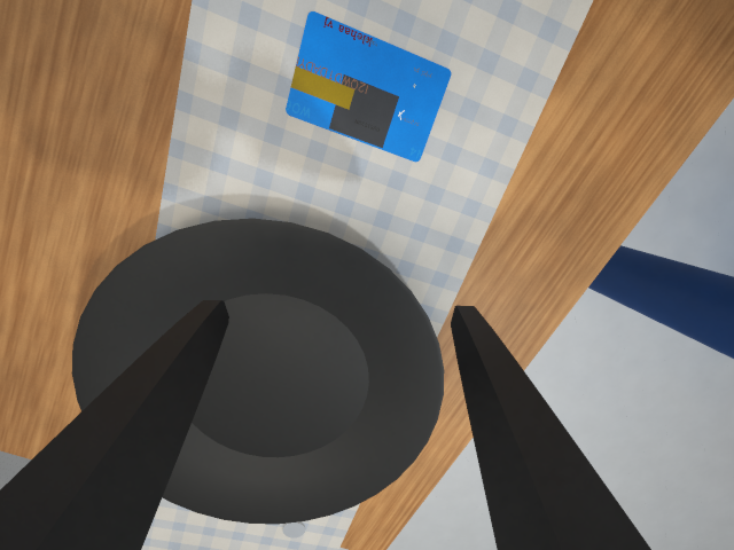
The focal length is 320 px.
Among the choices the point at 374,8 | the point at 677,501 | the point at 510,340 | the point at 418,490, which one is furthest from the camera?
the point at 677,501

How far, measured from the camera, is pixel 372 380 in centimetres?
24.5

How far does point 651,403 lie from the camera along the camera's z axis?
1195 millimetres

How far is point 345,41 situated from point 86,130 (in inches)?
6.22

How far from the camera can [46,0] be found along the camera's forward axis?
0.164 metres

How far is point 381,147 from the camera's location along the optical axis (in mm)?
196

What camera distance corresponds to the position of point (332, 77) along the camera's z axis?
0.597 feet

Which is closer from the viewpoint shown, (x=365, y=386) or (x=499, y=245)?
(x=499, y=245)

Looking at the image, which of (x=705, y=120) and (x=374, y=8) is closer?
(x=374, y=8)

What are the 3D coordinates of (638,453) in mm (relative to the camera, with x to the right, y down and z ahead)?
(1088, 716, 1273)

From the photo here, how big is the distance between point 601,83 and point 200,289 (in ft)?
0.928

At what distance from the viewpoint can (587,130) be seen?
201 millimetres

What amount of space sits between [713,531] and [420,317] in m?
2.308

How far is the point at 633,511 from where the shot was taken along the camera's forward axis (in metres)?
1.384

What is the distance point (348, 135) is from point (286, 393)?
0.625 feet

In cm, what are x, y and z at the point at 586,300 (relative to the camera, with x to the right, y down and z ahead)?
(71.9, 8.4, 103.8)

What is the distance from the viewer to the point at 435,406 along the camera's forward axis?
0.237 m
